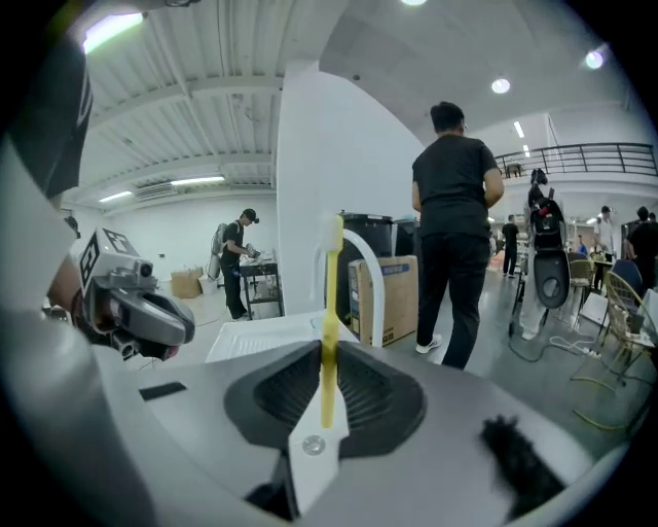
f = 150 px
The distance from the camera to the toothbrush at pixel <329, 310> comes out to 11.0 centimeters.
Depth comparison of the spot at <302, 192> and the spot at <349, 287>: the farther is the spot at <349, 287>.
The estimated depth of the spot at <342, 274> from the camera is 104.6 centimeters.
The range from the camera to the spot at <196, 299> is 250.8 centimeters.
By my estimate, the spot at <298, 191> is 73.3 centimeters from the camera.
